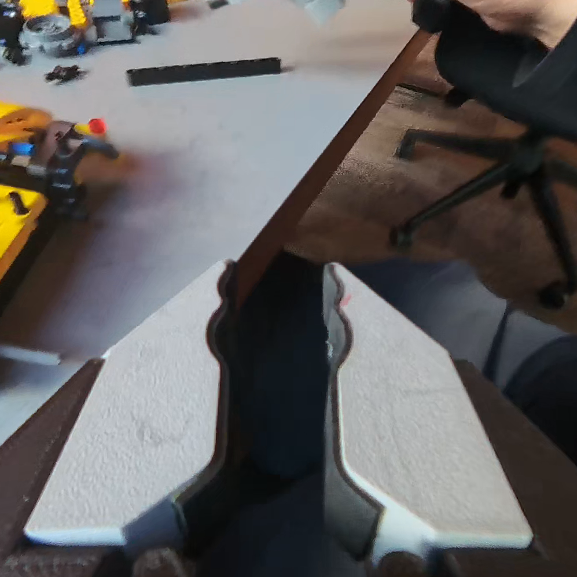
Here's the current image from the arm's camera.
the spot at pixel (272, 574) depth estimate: 23 cm.
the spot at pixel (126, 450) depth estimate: 7 cm.
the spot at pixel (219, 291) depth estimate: 12 cm.
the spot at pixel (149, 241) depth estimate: 22 cm.
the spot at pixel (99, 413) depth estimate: 8 cm.
